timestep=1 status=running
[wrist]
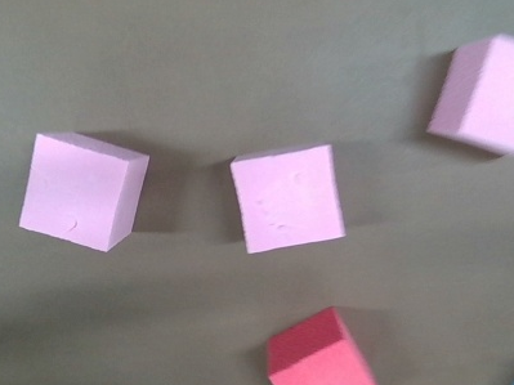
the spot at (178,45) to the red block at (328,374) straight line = 252mm
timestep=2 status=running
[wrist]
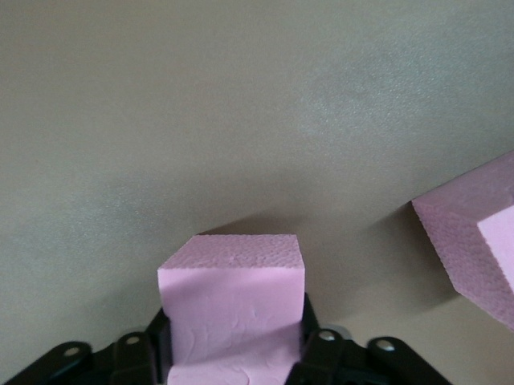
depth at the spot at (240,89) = 172mm
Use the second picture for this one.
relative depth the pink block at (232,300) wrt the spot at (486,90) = -40mm
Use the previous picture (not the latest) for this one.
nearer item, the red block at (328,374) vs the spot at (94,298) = The red block at (328,374)
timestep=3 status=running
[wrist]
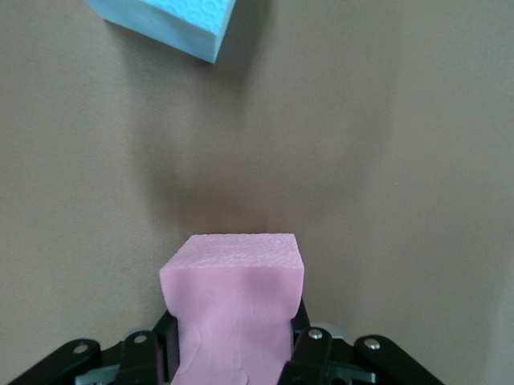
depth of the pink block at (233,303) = 123mm
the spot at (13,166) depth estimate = 161mm
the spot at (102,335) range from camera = 190mm
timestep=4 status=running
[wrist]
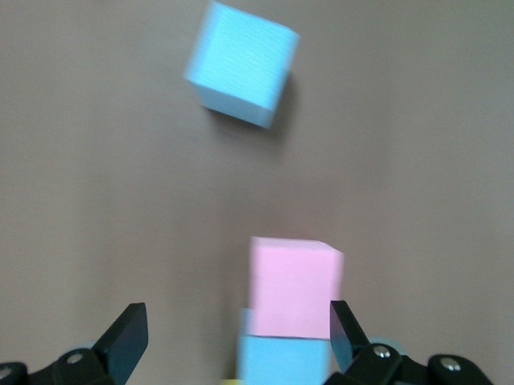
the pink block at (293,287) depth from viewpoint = 208mm
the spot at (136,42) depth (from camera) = 274mm
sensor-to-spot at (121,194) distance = 272mm
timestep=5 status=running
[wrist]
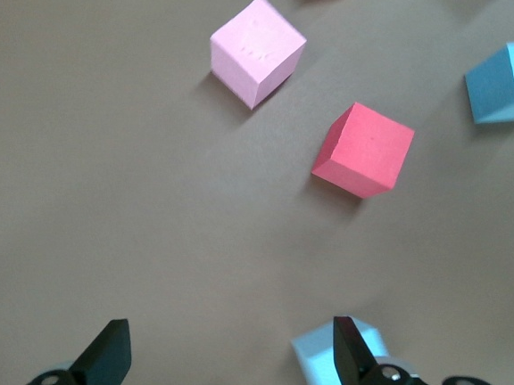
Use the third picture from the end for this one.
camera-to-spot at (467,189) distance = 205mm
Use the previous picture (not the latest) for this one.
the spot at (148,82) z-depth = 274mm
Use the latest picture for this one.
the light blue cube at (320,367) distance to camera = 269mm
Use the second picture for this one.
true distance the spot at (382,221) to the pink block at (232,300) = 99mm
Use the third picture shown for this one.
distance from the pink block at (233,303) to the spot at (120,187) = 95mm
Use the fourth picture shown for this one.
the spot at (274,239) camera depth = 271mm
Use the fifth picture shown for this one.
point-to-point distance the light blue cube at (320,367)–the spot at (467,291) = 192mm
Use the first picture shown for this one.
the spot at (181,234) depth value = 381mm
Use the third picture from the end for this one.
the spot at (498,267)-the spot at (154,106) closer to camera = The spot at (154,106)
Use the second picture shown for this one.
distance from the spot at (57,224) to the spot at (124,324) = 74mm
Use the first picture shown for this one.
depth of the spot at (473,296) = 382mm
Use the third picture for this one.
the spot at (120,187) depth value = 172mm
